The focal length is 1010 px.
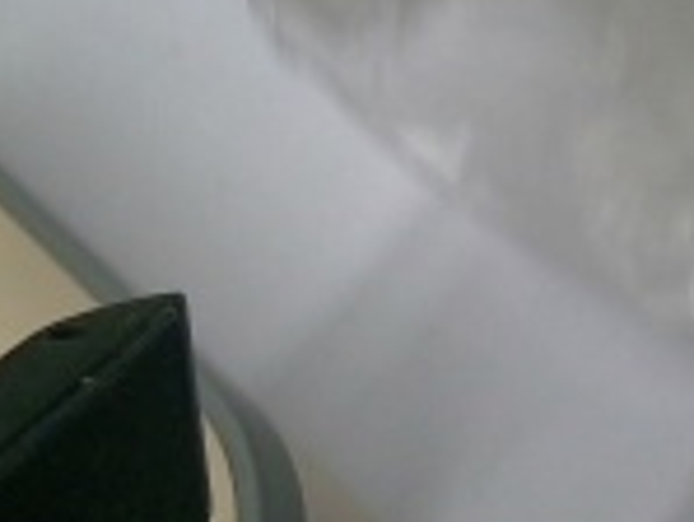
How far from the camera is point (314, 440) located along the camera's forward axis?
0.259 m

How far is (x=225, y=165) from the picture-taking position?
306mm

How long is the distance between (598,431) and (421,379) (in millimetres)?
47

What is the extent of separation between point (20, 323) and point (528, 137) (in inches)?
5.85

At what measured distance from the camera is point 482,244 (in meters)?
0.263

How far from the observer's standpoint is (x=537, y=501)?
22.9cm

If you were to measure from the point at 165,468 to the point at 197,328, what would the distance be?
197mm

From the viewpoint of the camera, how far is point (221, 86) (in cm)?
32.0

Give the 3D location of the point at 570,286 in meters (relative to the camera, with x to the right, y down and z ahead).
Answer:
(0.055, 0.006, 0.248)

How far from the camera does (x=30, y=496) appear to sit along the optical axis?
0.076 meters

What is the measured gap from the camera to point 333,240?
282mm

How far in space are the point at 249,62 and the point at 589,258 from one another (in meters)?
0.127

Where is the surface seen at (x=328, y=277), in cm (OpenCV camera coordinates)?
(-0.4, 0.4, 27.7)

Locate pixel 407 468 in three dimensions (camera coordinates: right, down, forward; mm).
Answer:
(15, 50, 245)

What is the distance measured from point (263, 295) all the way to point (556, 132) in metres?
0.089

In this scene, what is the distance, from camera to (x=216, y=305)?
28.7 cm

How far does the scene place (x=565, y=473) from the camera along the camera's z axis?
0.750 feet
